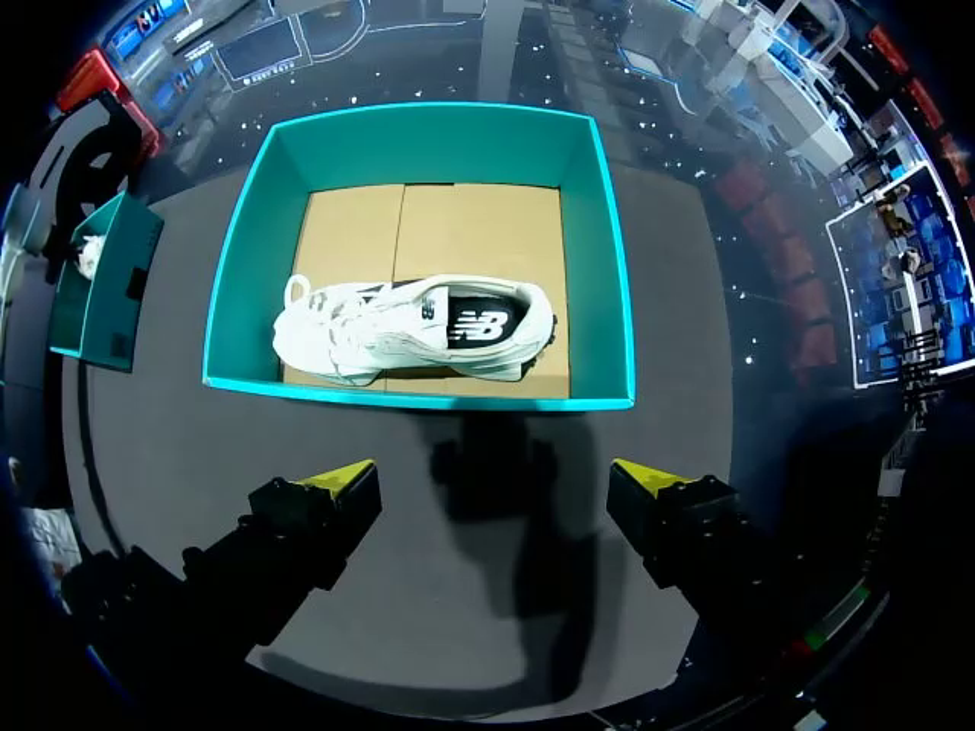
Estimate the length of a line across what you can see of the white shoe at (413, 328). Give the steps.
Physical size ≈ 7.4 cm
Endpoints: (413, 281), (414, 368)
Apparent size = √((414 − 413)² + (368 − 281)²) = 87 px
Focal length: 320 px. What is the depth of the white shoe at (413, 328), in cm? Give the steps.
Distance = focal length × physical size ÷ apparent size = 320 × 7.4 ÷ 87 = 27.2 cm
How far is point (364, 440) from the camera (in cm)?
34.0
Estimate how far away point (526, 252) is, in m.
0.38
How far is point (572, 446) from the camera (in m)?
0.36
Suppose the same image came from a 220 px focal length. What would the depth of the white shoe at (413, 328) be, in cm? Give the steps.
Distance = focal length × physical size ÷ apparent size = 220 × 7.4 ÷ 87 = 18.7 cm
